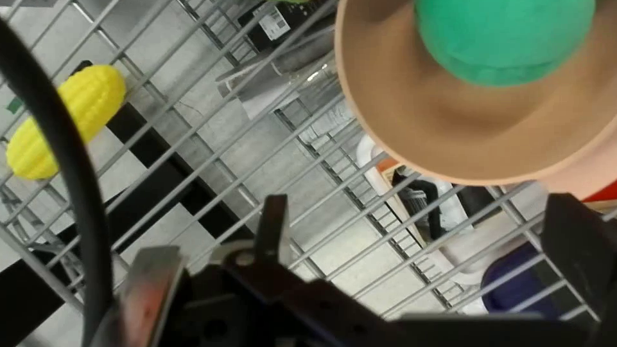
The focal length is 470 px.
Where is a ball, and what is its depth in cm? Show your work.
Pixel: (504, 8)
Edge pixels: (415, 8), (595, 8)
Apparent size = 595 - 415 = 180 px
True size ~ 6.6 cm
Distance = focal length * true size / apparent size = 470 * 6.6 / 180 = 17.2 cm
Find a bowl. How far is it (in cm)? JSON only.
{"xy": [469, 146], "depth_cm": 22.8}
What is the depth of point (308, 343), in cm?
9.0
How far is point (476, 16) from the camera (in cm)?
17.3
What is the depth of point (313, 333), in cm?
8.7
